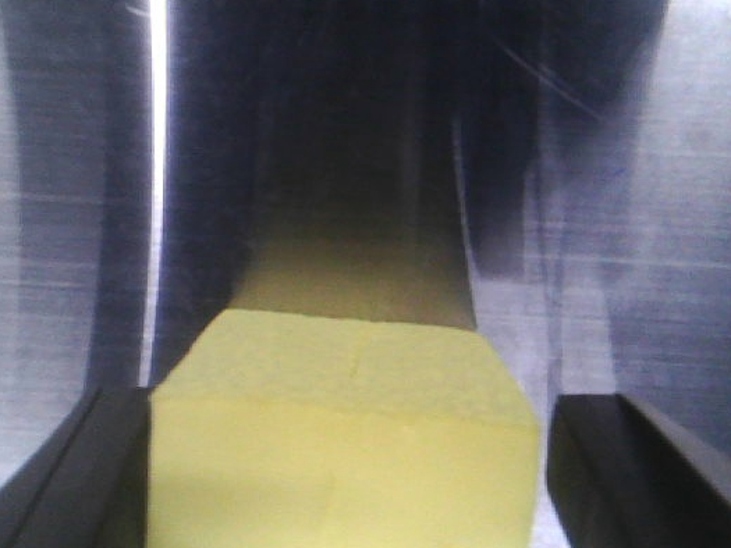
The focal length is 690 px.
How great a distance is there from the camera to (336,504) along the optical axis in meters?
0.099

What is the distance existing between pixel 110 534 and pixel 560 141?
112 millimetres

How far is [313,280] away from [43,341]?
0.060 metres

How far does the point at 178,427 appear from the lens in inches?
3.86

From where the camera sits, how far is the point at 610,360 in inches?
6.04

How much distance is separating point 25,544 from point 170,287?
8.1cm

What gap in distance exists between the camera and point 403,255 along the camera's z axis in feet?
0.492

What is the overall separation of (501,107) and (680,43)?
0.122ft

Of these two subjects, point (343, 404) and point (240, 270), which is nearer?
point (343, 404)

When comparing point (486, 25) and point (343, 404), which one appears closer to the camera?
point (343, 404)

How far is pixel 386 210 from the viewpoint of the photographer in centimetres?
14.8

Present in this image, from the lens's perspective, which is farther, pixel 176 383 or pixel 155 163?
pixel 155 163

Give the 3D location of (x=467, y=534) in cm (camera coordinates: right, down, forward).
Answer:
(1.4, 3.6, 9.6)

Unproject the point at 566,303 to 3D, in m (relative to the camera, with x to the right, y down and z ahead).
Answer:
(0.043, 0.006, 0.151)

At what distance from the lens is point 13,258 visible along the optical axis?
0.148m

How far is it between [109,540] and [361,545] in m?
0.035

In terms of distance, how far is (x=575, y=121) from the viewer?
14.5 cm

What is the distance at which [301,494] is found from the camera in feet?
0.327

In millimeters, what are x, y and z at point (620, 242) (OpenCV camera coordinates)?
(54, -7, 148)

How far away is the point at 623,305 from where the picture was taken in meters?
0.150

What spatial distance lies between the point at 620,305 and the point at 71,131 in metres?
0.121
